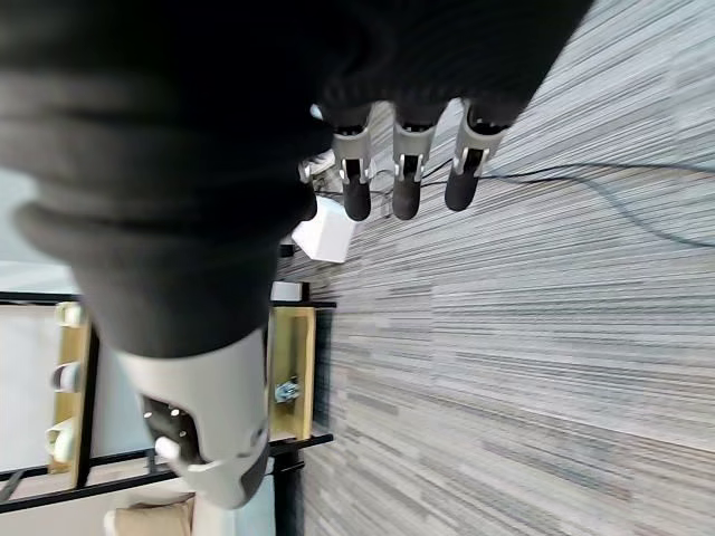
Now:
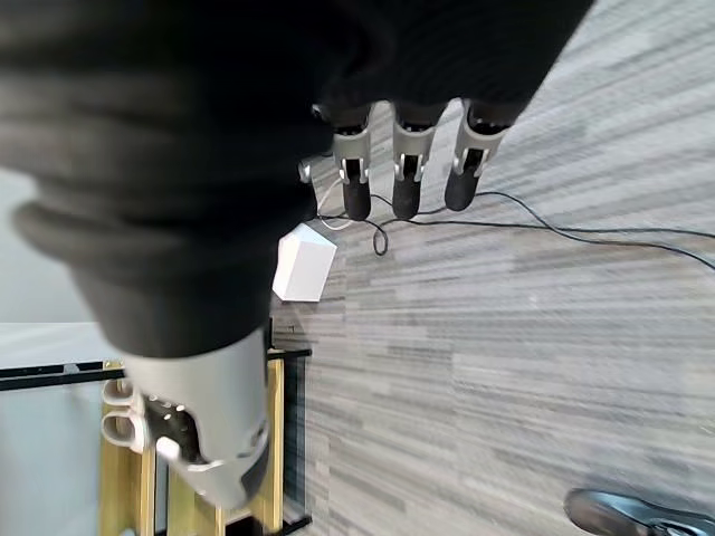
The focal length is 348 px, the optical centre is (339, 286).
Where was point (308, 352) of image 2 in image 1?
[334, 305]
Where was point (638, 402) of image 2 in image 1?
[547, 303]
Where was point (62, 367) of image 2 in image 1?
hidden
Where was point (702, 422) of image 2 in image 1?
[586, 311]
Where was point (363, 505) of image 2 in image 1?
[369, 418]
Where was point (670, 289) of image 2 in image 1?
[570, 216]
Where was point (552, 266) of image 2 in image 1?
[497, 209]
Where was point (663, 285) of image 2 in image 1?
[565, 213]
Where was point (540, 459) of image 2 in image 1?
[484, 357]
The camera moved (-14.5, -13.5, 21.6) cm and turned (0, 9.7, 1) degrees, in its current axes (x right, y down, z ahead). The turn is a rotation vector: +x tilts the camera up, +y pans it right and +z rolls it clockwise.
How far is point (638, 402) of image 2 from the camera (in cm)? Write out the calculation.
Match in image 1: (547, 303)
Lens distortion: small
With the camera's turn undone = (547, 303) rotated by (0, -9.7, -1) degrees = (474, 299)
Shift in x = 474 − 638 = -164 px
Pixels from centre = 474 − 339 = 135 px
Depth = (focal length × move right − pixels from centre × move ahead) / shift = (348 × (-14.5) − 135 × 21.6) / (-164) = (-5046 − 2916) / (-164) = -7962 / (-164) = 48.5 cm
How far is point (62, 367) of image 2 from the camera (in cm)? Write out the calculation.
Match in image 1: hidden, so can't triangulate
Depth ≈ 88.1 cm
